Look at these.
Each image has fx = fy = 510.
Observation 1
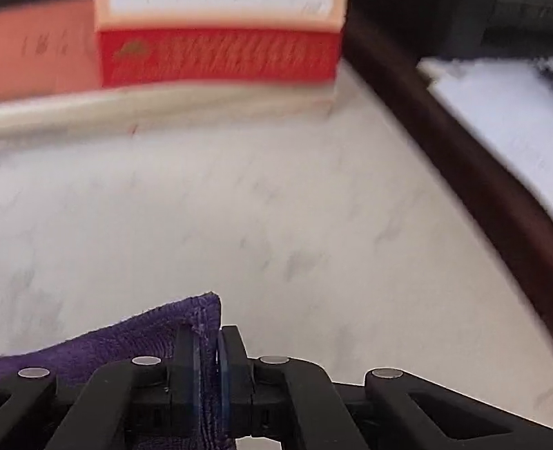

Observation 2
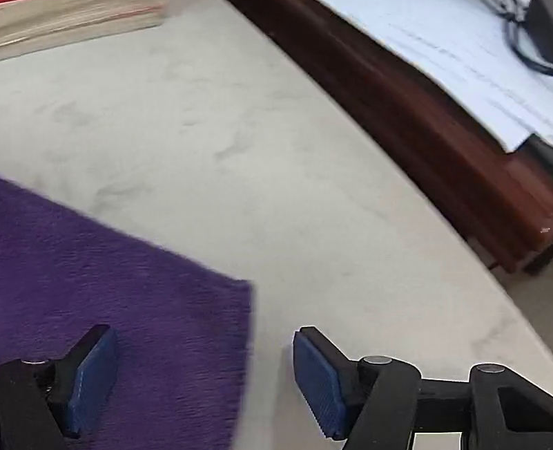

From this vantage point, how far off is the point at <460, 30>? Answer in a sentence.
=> The point at <460, 30> appears at a camera distance of 375 mm.
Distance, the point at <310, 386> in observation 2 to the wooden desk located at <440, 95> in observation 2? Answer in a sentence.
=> The point at <310, 386> in observation 2 and the wooden desk located at <440, 95> in observation 2 sit about 260 mm from each other.
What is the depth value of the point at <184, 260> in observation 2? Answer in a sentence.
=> From the lens, the point at <184, 260> in observation 2 is about 177 mm away.
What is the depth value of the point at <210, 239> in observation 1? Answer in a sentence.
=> The photo places the point at <210, 239> in observation 1 at a depth of 287 mm.
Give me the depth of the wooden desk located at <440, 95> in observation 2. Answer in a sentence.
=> From where the picture was taken, the wooden desk located at <440, 95> in observation 2 is about 323 mm away.
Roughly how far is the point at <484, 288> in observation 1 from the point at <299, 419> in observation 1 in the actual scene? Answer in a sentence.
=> Taking depth into account, the point at <484, 288> in observation 1 and the point at <299, 419> in observation 1 are 244 mm apart.
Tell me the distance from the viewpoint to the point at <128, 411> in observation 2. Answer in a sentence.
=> The point at <128, 411> in observation 2 appears at a camera distance of 130 mm.
